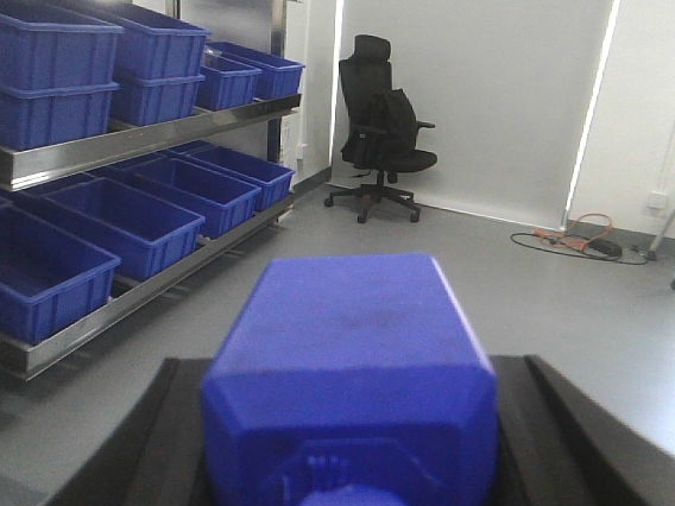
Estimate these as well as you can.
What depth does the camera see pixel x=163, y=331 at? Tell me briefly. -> The camera is separated from pixel x=163, y=331 by 2.19 m.
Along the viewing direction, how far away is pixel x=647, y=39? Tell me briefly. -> Pixel x=647, y=39 appears at a camera distance of 3.24 m.
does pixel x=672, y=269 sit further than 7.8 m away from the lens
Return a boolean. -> False
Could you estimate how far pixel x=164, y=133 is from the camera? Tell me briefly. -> Pixel x=164, y=133 has a depth from the camera of 2.00 m.
